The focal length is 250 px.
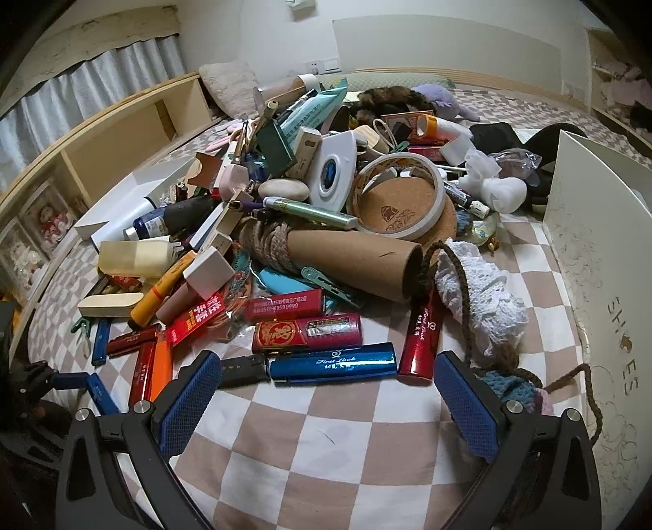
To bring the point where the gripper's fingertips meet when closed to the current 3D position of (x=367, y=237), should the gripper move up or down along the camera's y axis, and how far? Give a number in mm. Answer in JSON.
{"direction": "up", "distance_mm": 65}

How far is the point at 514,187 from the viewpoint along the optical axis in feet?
0.514

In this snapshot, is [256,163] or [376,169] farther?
[256,163]

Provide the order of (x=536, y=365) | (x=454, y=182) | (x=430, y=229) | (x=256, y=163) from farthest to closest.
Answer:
(x=256, y=163) → (x=454, y=182) → (x=430, y=229) → (x=536, y=365)

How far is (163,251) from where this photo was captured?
254 mm

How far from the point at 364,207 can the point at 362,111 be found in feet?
0.738

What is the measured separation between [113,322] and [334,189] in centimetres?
29.9

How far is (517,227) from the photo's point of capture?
205 millimetres

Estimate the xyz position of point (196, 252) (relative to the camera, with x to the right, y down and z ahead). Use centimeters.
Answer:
(-14.6, -3.1, 25.0)

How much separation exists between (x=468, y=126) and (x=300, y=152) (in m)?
0.450

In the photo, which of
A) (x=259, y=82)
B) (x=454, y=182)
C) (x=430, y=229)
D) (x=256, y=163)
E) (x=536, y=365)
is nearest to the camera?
(x=536, y=365)

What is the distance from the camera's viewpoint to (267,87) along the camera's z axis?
247 millimetres

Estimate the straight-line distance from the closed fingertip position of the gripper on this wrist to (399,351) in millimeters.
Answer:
52

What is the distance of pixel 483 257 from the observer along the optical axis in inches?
7.35

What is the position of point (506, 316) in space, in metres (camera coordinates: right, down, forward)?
(0.098, 0.020, 0.113)

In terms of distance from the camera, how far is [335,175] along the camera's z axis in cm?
20.2

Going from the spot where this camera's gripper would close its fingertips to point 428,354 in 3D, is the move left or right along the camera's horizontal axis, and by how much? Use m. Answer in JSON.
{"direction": "right", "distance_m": 0.060}

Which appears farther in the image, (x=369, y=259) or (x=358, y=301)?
(x=358, y=301)

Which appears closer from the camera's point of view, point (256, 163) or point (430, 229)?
point (430, 229)

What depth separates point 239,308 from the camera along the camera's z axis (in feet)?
0.620

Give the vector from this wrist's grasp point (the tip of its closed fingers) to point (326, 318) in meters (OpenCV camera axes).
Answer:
(-0.003, -0.010, 0.043)

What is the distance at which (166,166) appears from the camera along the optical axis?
51.5cm

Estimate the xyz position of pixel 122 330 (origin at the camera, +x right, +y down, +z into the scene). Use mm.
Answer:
(-237, 57, 213)

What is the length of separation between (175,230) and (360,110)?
330mm

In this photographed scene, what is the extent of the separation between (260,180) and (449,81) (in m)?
1.079

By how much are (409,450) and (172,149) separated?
106.4 centimetres

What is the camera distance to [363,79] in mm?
825
